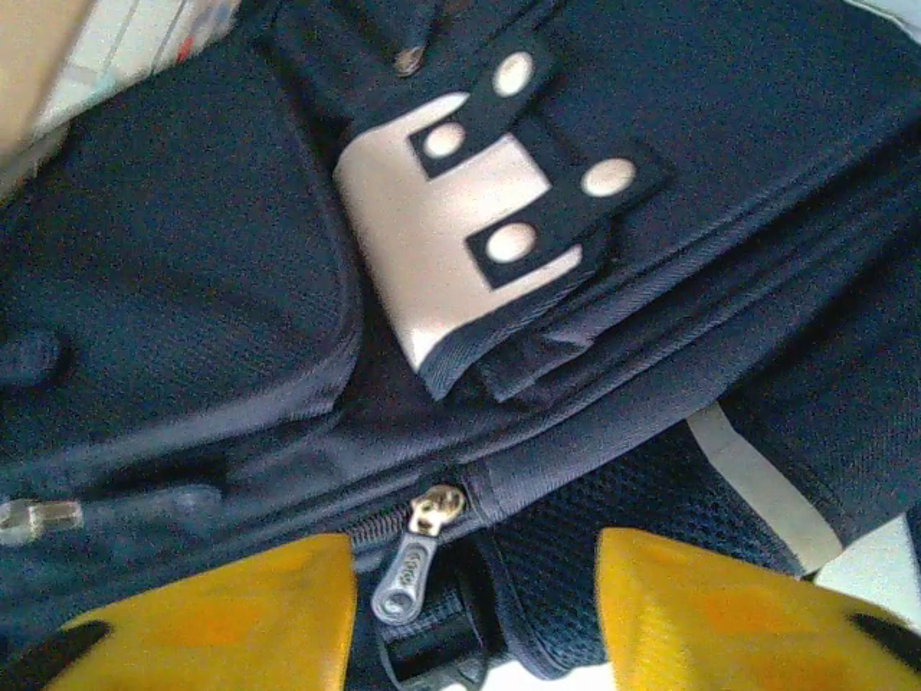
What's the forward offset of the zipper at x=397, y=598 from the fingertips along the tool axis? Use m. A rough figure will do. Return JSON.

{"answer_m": 0.04}

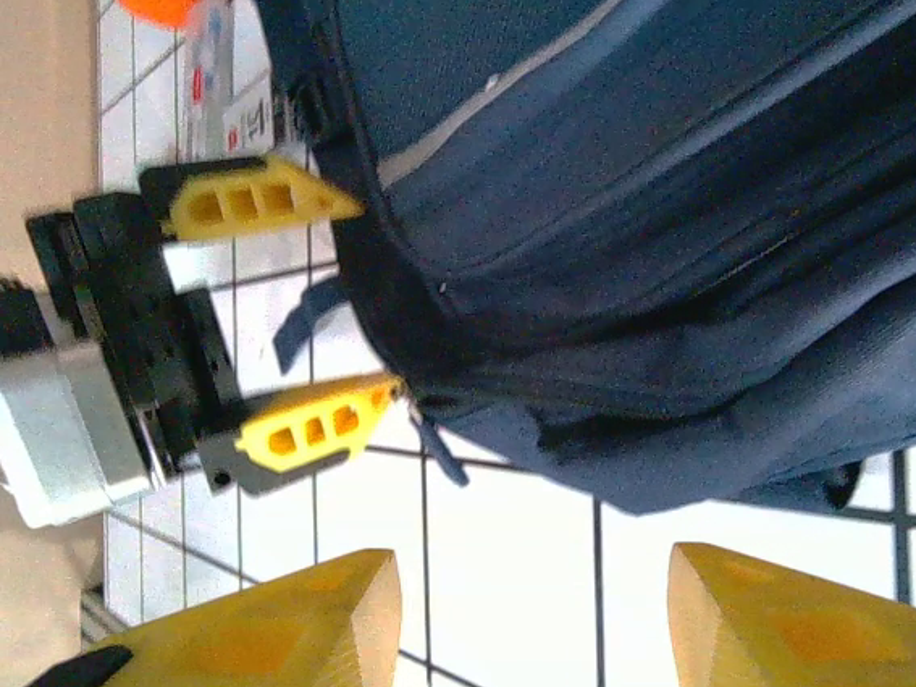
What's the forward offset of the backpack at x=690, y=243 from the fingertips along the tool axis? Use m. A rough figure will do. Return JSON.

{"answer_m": 0.08}

